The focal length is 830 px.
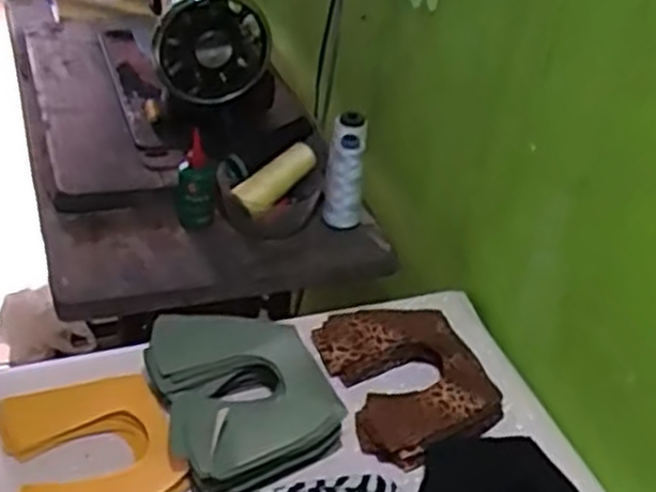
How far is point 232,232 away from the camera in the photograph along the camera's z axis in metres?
1.00

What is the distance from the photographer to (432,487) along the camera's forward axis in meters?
0.70

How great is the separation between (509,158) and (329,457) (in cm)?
33.3

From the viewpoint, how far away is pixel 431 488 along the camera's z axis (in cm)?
69.6

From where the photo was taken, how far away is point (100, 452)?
70.9cm

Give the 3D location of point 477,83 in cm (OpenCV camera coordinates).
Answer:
(15.3, -16.5, 85.9)

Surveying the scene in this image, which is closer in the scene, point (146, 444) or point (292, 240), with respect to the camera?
point (146, 444)

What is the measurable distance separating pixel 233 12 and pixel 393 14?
0.21 m

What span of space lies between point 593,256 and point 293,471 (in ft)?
1.02

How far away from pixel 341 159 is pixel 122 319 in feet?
0.99

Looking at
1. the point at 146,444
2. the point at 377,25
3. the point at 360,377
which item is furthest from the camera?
the point at 377,25

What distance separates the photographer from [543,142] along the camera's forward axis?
761 mm

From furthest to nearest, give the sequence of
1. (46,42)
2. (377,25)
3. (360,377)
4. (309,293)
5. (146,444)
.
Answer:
(46,42)
(377,25)
(309,293)
(360,377)
(146,444)

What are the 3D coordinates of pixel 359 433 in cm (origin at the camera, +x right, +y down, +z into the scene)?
(2.8, 17.1, 75.4)

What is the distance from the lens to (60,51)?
1271mm

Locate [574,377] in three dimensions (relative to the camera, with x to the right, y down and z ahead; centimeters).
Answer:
(22.6, 12.0, 76.5)

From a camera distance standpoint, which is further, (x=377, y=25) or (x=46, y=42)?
(x=46, y=42)

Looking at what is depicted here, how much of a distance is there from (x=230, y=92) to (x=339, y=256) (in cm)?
24.9

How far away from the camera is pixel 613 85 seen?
0.68 m

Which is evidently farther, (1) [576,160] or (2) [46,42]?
(2) [46,42]

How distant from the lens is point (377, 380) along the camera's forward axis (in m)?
0.80

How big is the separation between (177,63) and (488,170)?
395 millimetres

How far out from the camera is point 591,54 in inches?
27.61
